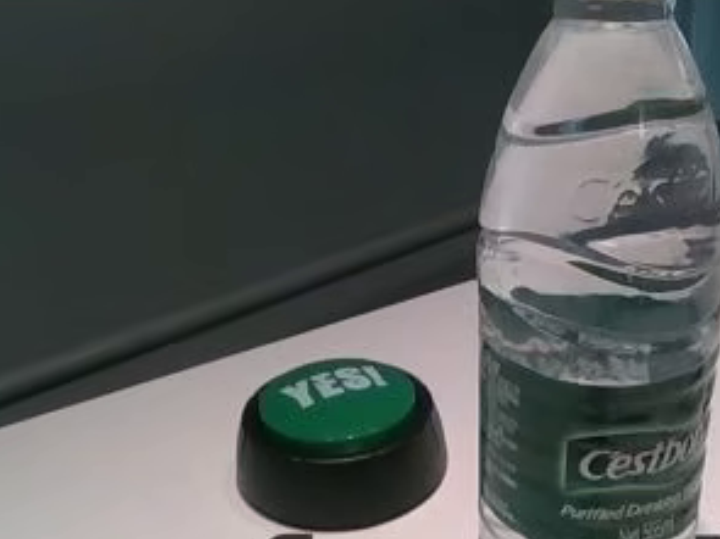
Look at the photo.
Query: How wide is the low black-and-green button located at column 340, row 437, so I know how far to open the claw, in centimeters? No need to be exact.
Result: 8 cm.
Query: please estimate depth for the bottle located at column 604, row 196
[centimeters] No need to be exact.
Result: 21 cm.
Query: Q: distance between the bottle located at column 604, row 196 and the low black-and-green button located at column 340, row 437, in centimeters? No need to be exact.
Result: 18 cm.
